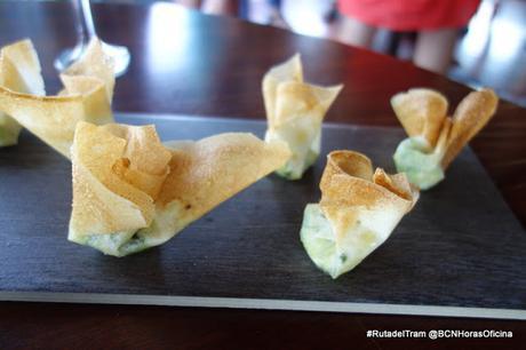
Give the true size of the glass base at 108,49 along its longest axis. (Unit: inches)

2.5

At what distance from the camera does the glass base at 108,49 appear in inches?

24.3

